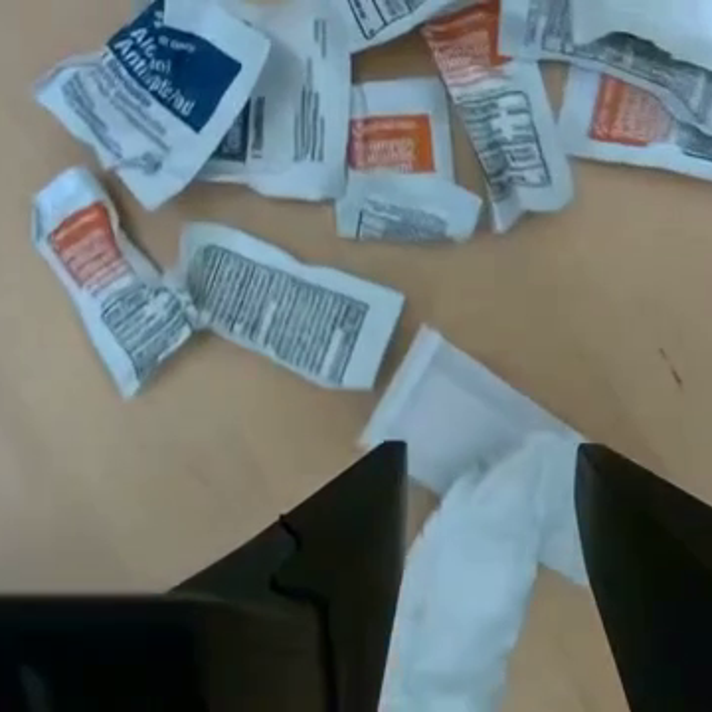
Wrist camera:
Align with the white packet seen at (129, 307): left or right?
a: right b: left
b
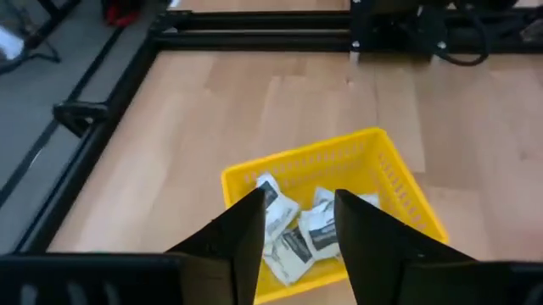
Align with the yellow bin seen at (353, 162): left or right?
a: right b: left
a
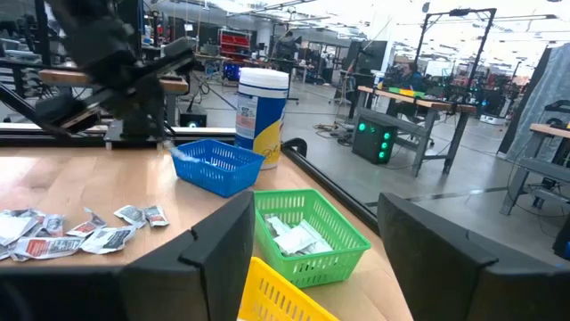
Align with the white packet seen at (105, 241): left or right?
a: right b: left
b
